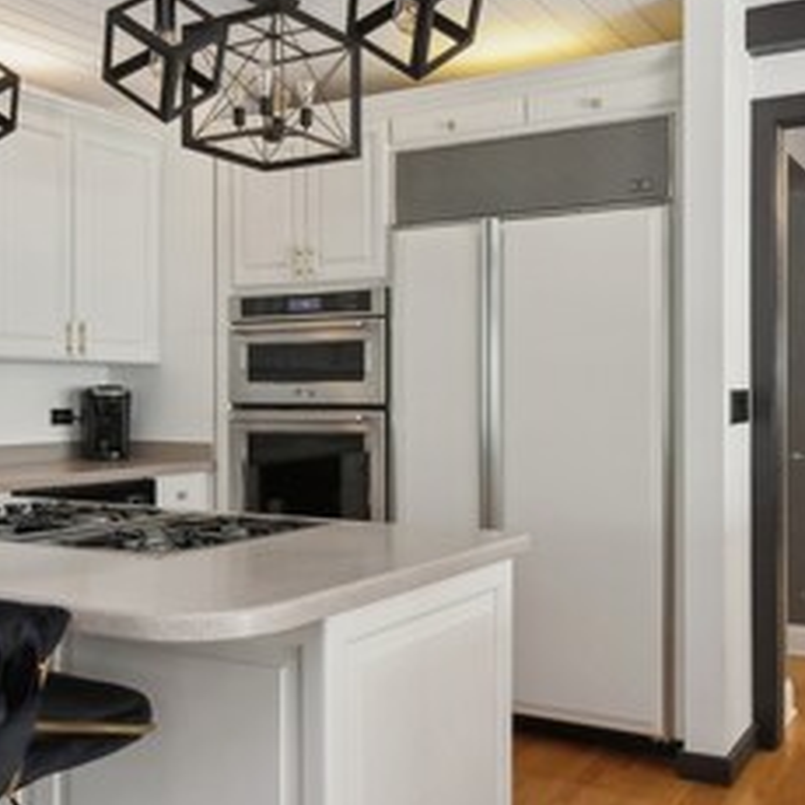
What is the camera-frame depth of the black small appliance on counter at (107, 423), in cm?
444.1
